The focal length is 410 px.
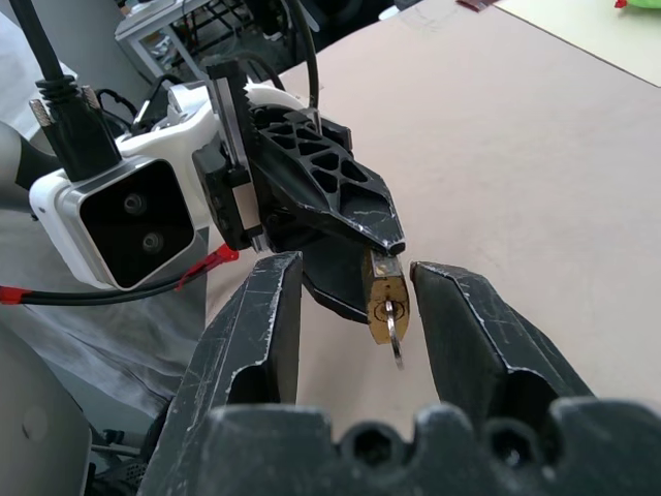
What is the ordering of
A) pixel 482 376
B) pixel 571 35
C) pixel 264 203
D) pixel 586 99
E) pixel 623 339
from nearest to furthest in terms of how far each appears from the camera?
1. pixel 482 376
2. pixel 264 203
3. pixel 623 339
4. pixel 586 99
5. pixel 571 35

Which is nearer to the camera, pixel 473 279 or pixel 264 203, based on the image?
pixel 473 279

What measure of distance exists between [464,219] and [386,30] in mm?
392

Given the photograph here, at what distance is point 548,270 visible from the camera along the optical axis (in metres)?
0.23

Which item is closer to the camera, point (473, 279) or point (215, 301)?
point (473, 279)

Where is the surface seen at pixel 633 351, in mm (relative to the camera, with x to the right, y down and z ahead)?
(147, 50, 193)

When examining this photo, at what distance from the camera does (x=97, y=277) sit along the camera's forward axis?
14.3 cm

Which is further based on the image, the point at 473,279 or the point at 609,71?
the point at 609,71

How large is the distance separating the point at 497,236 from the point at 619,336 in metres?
0.09

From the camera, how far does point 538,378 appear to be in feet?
0.20

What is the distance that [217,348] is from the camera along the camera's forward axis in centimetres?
6.4

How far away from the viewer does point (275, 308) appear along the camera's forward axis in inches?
2.76

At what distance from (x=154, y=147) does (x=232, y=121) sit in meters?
0.03

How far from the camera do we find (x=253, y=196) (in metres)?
0.16

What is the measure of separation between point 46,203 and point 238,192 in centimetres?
6.2

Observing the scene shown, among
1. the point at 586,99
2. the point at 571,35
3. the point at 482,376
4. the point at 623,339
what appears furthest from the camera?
the point at 571,35

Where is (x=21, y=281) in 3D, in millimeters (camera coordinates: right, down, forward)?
(-421, 49, 560)

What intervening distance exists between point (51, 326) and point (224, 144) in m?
0.69

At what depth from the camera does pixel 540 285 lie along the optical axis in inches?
9.09

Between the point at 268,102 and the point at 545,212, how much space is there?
0.630 ft

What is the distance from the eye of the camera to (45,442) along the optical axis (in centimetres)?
25.5

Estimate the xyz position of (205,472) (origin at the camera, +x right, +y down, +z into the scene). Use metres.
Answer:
(-0.013, 0.025, 0.044)

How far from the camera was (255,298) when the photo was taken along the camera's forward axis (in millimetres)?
73
